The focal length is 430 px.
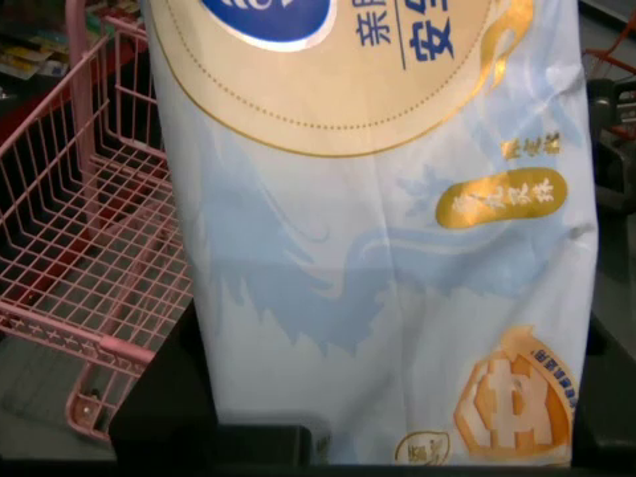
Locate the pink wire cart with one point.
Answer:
[37,199]

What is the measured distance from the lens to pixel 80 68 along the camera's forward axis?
2.236 ft

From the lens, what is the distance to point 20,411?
107.1 centimetres

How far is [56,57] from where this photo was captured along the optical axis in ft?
3.209

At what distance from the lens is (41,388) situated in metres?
1.105

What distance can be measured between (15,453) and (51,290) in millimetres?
392

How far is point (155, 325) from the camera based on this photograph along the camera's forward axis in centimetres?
122.0

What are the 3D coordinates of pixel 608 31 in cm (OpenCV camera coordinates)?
(204.2, -146.2, 301.2)

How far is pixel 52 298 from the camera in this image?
46.55 inches

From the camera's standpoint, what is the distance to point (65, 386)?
112.2 centimetres

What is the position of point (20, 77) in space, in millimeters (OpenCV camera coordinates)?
(-609, -330, 925)

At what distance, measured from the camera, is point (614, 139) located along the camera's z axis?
2068mm

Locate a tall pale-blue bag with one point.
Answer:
(369, 239)
